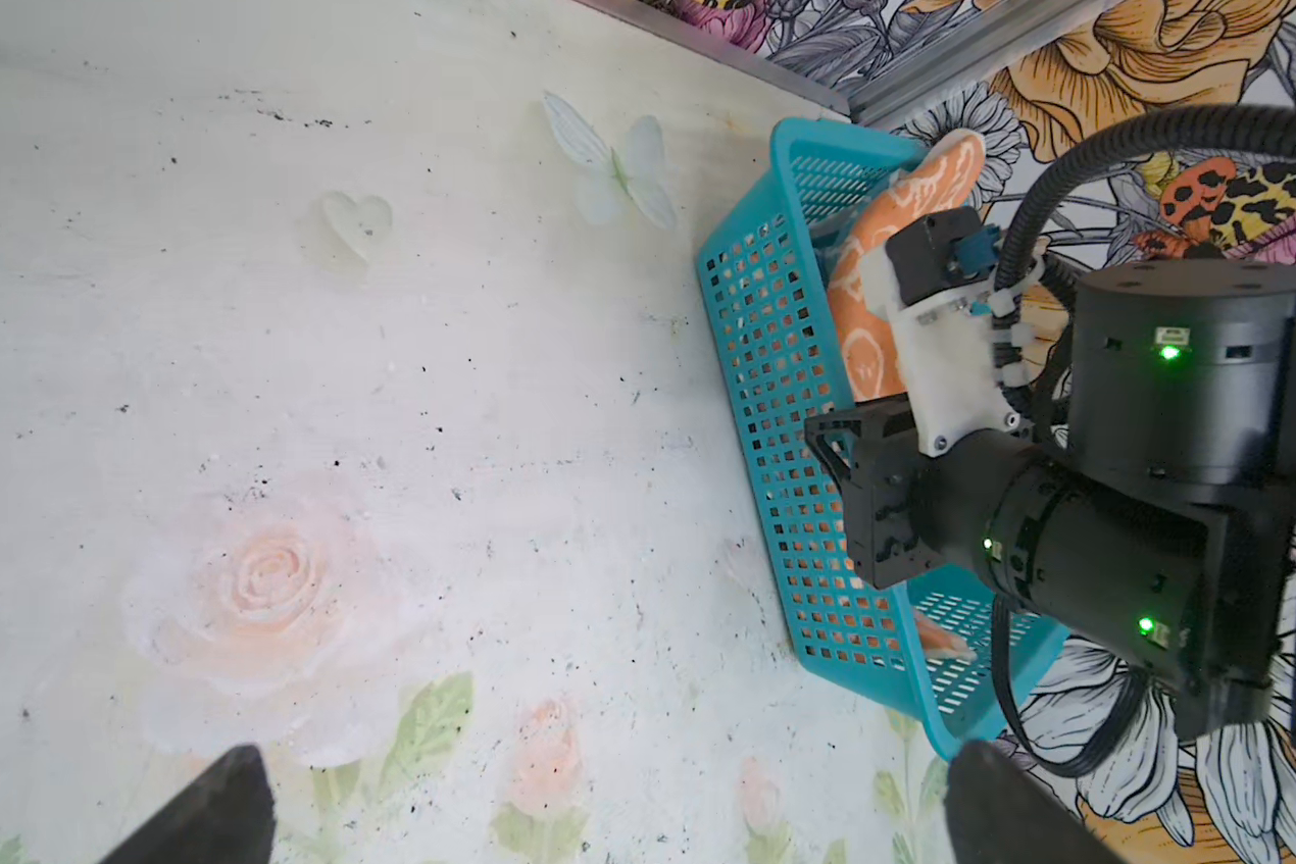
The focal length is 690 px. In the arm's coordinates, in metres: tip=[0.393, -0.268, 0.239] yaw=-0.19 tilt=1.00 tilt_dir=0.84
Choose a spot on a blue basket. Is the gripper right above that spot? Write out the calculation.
Blue basket: pixel (852, 628)
Going straight down, the gripper lands at: (235, 709)
Gap right in the image ≈ 0.309 m
Gap up in the image ≈ 0.029 m
Image right, in the arm's axes = (cos(yaw), sin(yaw)) = (cos(-0.19), sin(-0.19)) = (0.982, -0.189)
Image up, in the arm's axes = (-sin(yaw), cos(yaw)) = (0.189, 0.982)
Move = gap right × image right + gap up × image up = 0.309 × (0.982, -0.189) + 0.029 × (0.189, 0.982) = (0.309, -0.030) m
New position = tip + move = (0.393, -0.268) + (0.309, -0.030) = (0.702, -0.298) m
Length of the move = √(0.309² + (-0.030)²) = 0.310 m
Lined up (within 0.02 m)? 0.310 ≥ 0.02, so no
